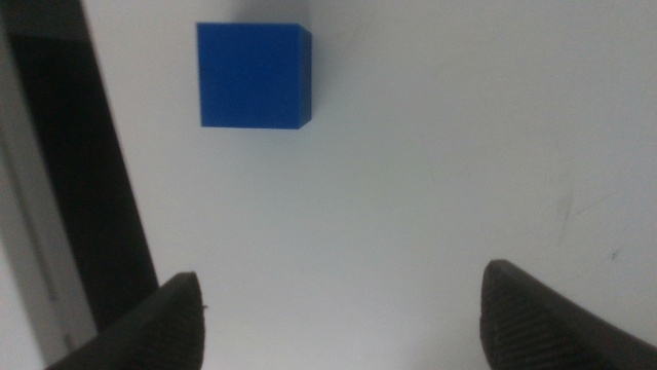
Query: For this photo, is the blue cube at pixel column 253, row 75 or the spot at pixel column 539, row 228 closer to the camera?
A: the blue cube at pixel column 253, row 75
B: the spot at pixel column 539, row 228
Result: A: the blue cube at pixel column 253, row 75
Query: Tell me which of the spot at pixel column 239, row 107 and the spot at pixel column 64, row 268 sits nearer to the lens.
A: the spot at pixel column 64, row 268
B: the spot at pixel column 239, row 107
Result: B: the spot at pixel column 239, row 107
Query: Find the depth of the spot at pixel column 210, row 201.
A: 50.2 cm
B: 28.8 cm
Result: B: 28.8 cm
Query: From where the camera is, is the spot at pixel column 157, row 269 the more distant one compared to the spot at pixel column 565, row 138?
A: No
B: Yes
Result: B: Yes
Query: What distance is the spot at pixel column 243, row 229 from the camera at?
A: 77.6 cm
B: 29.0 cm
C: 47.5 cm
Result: B: 29.0 cm
